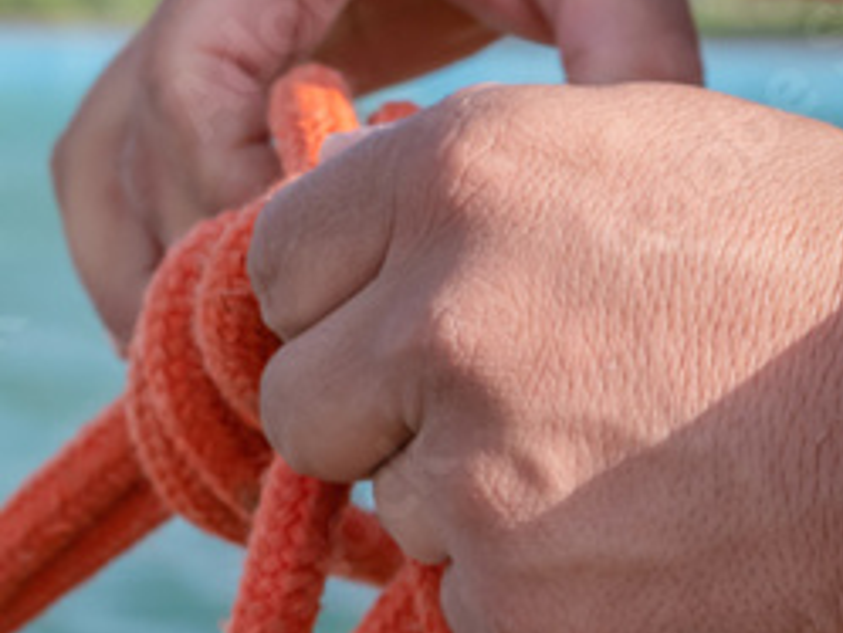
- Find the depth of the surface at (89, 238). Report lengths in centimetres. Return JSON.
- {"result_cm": 66.0}
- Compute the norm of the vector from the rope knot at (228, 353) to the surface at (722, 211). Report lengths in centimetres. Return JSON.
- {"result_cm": 9.0}
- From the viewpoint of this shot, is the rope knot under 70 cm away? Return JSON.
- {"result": true}
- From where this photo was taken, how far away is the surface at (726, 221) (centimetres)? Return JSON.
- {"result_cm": 50.2}
